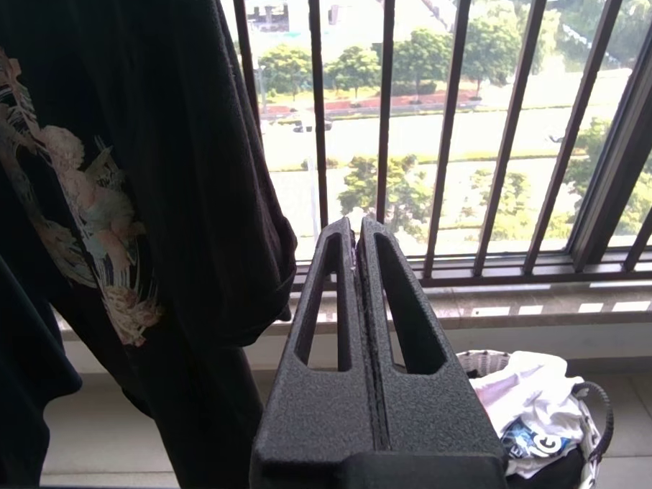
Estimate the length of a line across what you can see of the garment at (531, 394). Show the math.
True span ≈ 21.1 cm
Endpoints: (515, 352), (556, 458)
Apparent span = √((556 - 515)² + (458 - 352)²) = 114 px
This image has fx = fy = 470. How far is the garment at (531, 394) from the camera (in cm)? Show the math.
Depth = focal length × true span / apparent span = 470 × 21.1 / 114 = 87.0 cm
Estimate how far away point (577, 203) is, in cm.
112.2
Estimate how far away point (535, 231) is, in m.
1.11
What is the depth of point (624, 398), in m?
1.25
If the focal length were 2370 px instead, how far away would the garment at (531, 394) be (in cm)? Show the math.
Depth = focal length × true span / apparent span = 2370 × 21.1 / 114 = 438.7 cm
